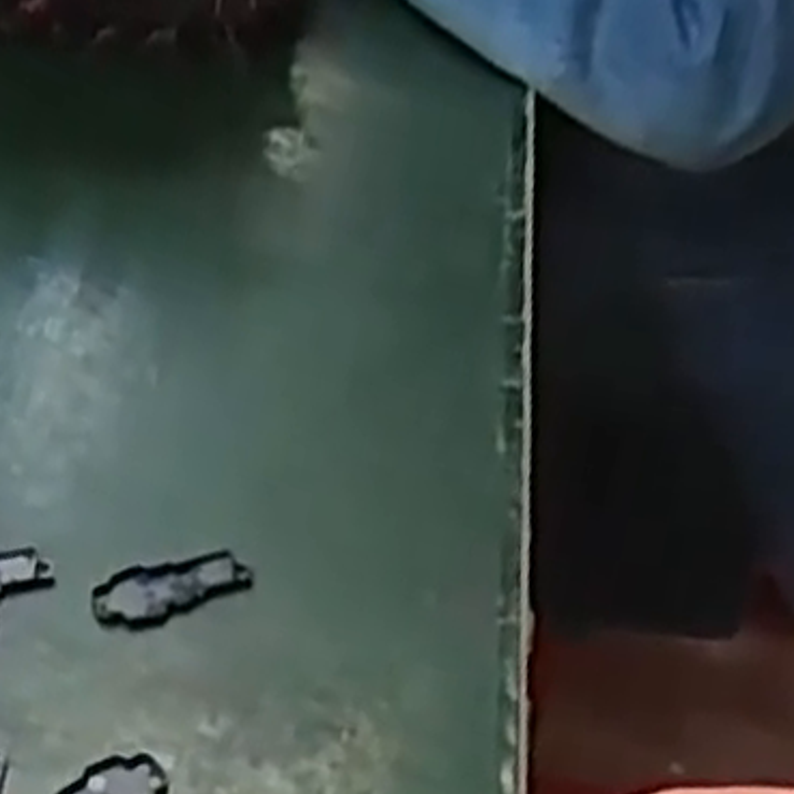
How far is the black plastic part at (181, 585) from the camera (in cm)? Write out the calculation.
Opposite edges: (91, 606), (253, 576)
Real span ≈ 4.1 cm
Span in pixels = √((253 - 91)² + (606 - 576)²) = 165 px
Focal length ≈ 1590 px
Distance from the camera = focal length × real span / span in pixels = 1590 × 4.1 / 165 = 39.5 cm
